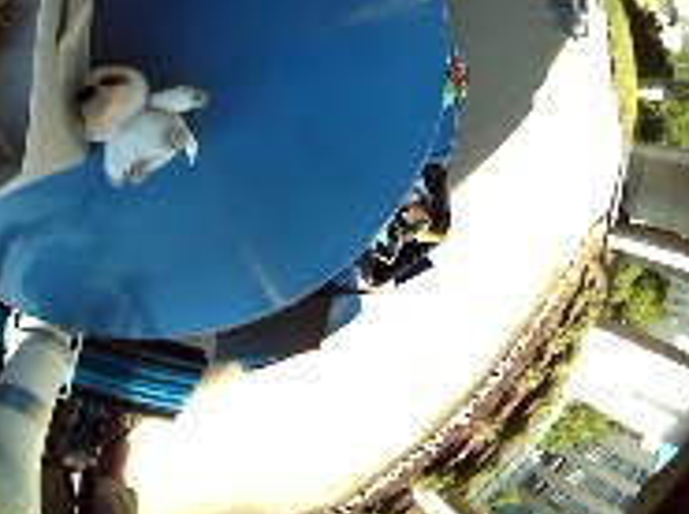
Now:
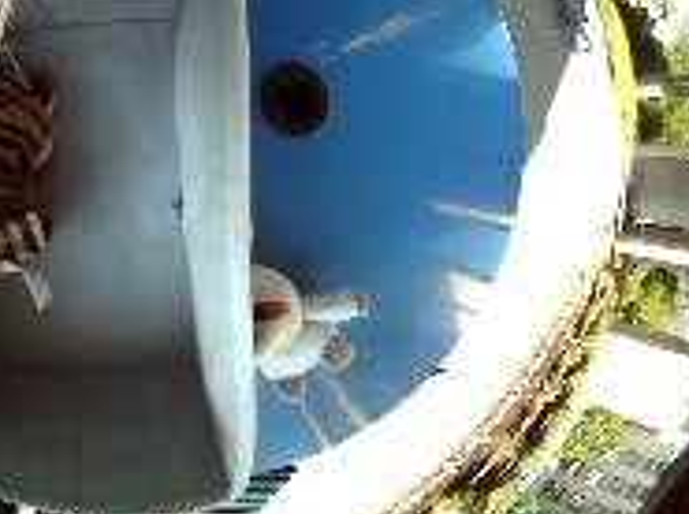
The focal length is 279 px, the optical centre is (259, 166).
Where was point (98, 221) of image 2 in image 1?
[27, 40]
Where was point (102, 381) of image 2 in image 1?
[4, 163]
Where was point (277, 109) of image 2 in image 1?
out of view
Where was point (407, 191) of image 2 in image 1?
[280, 47]
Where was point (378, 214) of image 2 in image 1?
[247, 59]
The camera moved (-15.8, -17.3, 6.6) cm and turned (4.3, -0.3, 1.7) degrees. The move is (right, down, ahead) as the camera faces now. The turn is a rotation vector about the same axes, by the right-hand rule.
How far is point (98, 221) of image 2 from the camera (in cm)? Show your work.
In image 1: (27, 40)
Lens distortion: too large to triangulate
Depth by eye ~ 20.9 cm
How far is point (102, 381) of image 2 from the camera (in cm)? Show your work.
In image 1: (4, 163)
Lens distortion: too large to triangulate
Depth by eye ~ 19.5 cm
